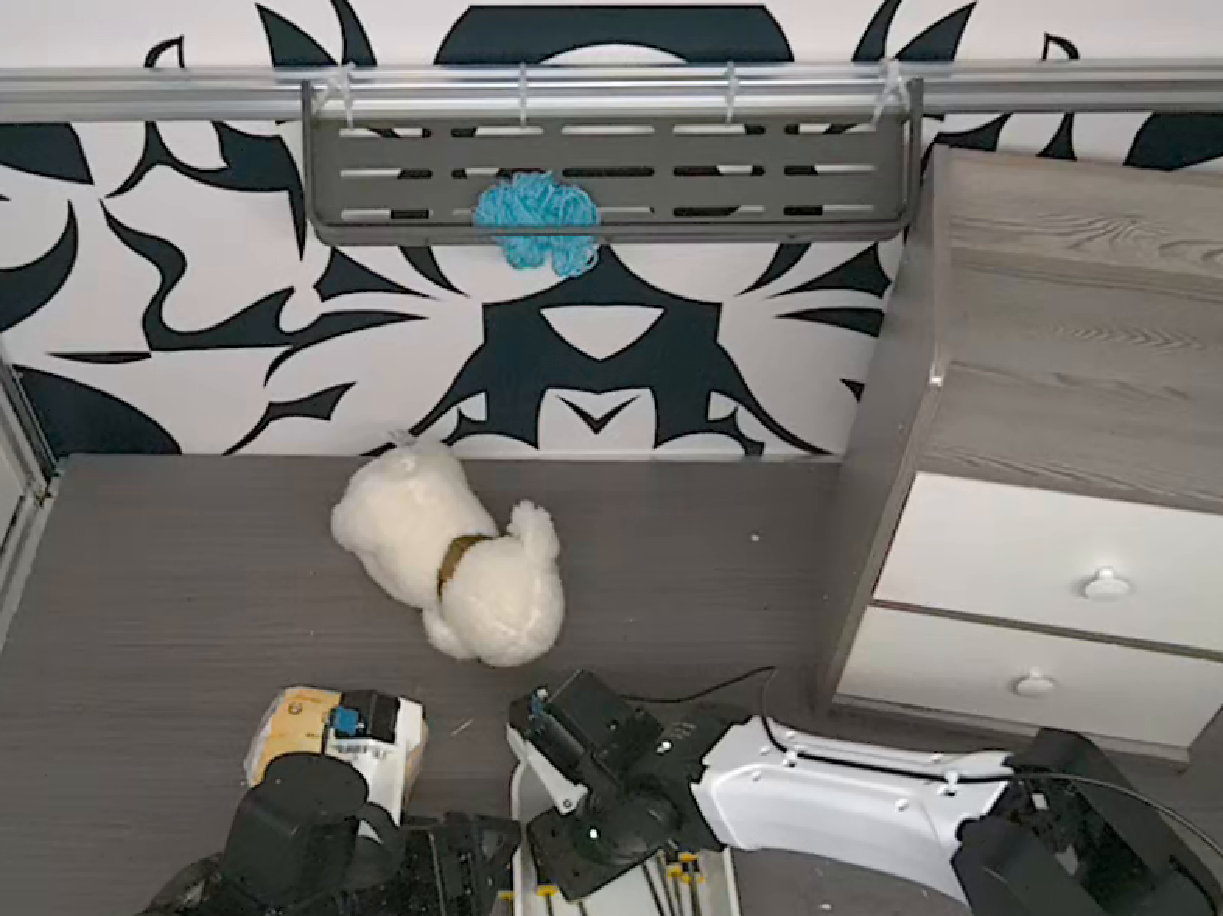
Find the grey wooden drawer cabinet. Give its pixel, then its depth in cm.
(1119, 431), 81.1 cm
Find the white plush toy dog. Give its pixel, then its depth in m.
(490, 593), 1.017 m
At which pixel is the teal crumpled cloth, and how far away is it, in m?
(546, 199), 0.920 m
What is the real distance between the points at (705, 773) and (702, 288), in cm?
59.6
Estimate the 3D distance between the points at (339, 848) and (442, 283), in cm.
64.6
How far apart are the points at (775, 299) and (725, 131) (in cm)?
20.3
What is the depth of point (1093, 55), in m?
0.949
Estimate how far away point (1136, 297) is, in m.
0.913
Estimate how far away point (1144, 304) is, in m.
0.910
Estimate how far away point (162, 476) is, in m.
1.242
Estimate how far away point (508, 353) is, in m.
1.170
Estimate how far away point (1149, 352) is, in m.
0.867
